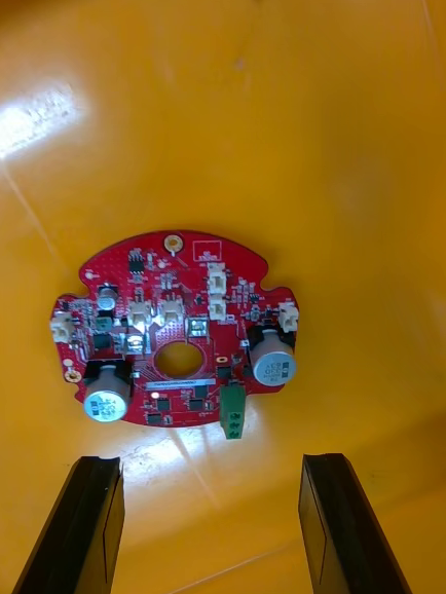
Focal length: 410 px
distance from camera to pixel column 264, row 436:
0.19 m
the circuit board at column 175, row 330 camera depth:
0.15 m
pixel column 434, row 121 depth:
0.14 m
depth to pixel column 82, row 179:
0.14 m
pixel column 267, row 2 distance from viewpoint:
0.13 m
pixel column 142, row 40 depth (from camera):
0.13 m
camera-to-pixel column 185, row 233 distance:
0.13 m
